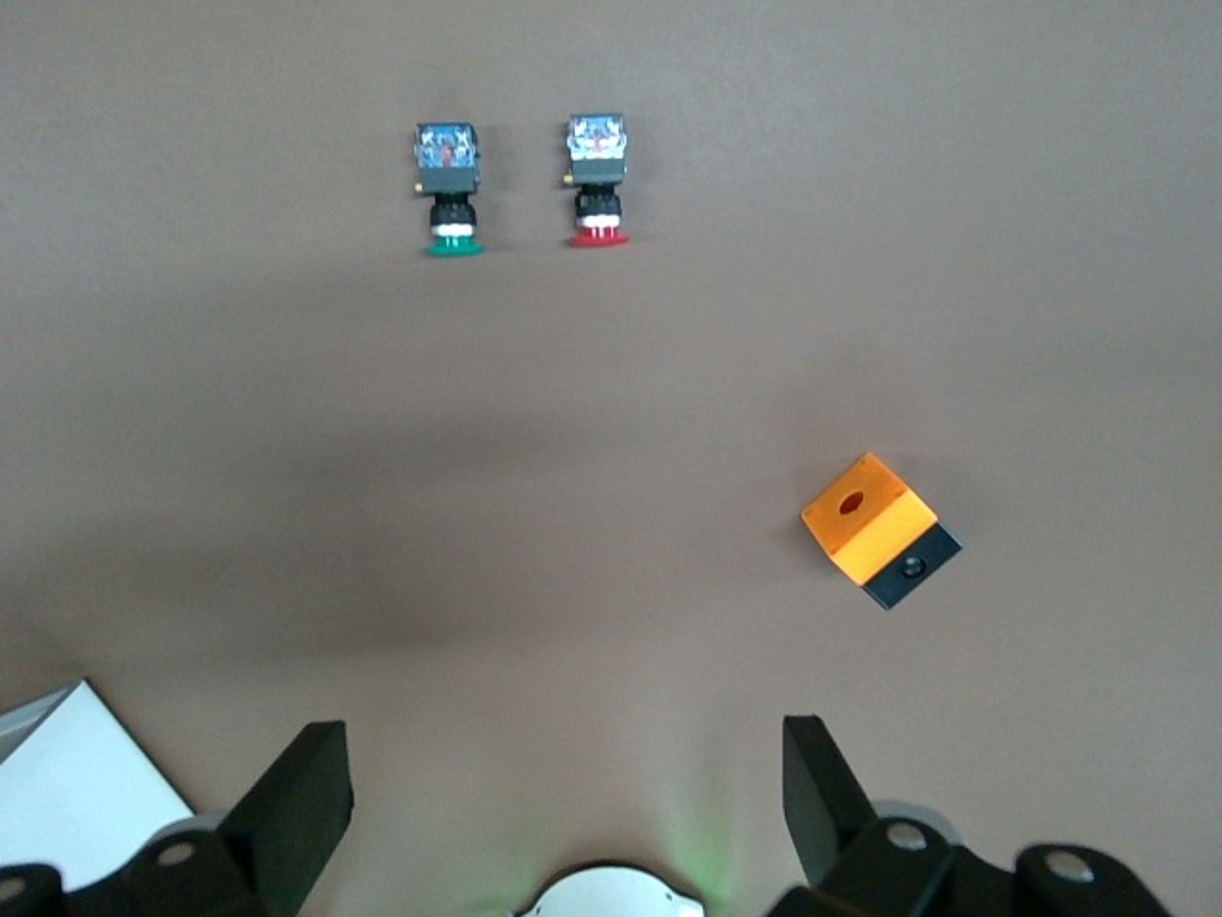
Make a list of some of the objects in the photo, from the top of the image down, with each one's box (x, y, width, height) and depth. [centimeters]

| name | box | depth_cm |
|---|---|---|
| orange and black block | [802, 453, 158, 156] | 50.3 |
| white box | [0, 680, 193, 210] | 54.1 |

